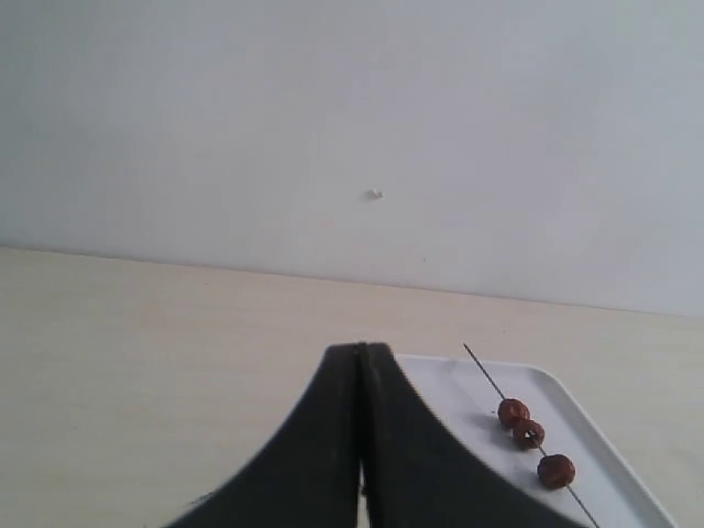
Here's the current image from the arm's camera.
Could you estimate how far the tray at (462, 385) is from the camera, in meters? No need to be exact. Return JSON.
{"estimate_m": 0.54}
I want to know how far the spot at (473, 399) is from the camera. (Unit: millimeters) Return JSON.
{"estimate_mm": 523}
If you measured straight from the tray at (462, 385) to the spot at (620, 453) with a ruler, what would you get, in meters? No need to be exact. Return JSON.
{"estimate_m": 0.15}
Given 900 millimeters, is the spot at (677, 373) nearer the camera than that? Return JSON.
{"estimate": true}
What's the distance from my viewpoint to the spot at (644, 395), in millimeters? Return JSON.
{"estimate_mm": 594}
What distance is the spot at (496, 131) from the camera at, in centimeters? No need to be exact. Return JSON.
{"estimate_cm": 68}
